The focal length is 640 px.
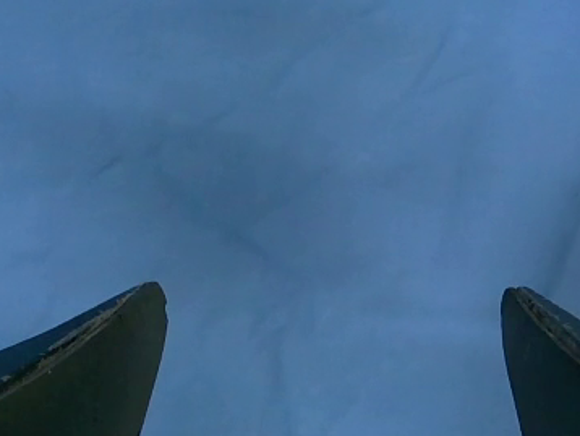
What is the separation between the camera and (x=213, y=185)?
0.991 feet

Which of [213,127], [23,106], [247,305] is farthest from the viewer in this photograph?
[247,305]

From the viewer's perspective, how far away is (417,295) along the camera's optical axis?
1.161 feet

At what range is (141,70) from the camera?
0.906 feet

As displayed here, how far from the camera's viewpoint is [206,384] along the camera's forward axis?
34.0cm

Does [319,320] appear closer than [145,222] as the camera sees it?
No

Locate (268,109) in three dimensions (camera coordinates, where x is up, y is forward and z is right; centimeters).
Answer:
(5.0, 29.5, -0.9)

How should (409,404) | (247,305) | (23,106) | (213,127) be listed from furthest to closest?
(409,404), (247,305), (213,127), (23,106)

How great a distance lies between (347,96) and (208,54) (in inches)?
2.65

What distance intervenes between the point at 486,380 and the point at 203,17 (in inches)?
10.72

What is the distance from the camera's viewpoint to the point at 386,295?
1.143 ft

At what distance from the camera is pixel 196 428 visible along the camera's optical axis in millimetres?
348

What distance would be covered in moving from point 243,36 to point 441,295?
180mm

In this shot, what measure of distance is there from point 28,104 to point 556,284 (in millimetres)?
302

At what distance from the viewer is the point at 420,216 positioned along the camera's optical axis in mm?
335

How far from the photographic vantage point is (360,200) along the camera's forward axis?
0.324 m

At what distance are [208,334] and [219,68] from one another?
13.3 cm

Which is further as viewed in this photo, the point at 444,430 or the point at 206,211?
the point at 444,430

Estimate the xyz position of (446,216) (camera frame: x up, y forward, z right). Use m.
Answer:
(0.001, 0.340, 0.085)

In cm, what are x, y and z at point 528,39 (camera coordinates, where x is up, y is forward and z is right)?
(9.1, 31.3, 12.1)

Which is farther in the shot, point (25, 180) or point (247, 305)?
point (247, 305)

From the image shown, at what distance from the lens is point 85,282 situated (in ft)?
0.996
